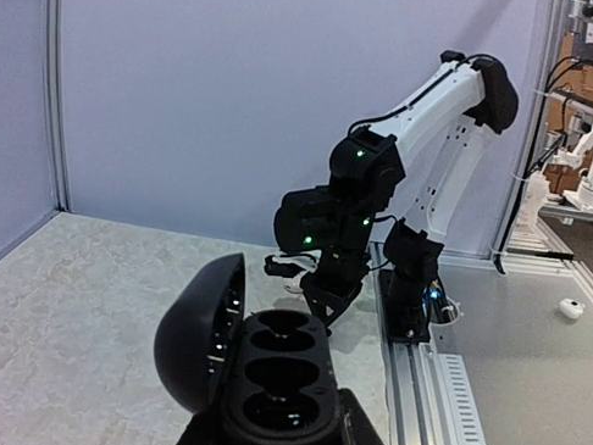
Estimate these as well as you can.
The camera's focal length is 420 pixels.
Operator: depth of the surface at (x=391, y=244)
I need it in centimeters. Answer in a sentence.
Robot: By my estimate, the surface at (x=391, y=244) is 64.1cm from the camera.
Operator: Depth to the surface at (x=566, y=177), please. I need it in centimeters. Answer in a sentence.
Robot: By my estimate, the surface at (x=566, y=177) is 140.4cm from the camera.
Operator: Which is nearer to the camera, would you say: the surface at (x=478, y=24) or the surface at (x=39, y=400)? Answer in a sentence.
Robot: When the surface at (x=478, y=24) and the surface at (x=39, y=400) are compared by distance to the camera, the closer is the surface at (x=39, y=400).
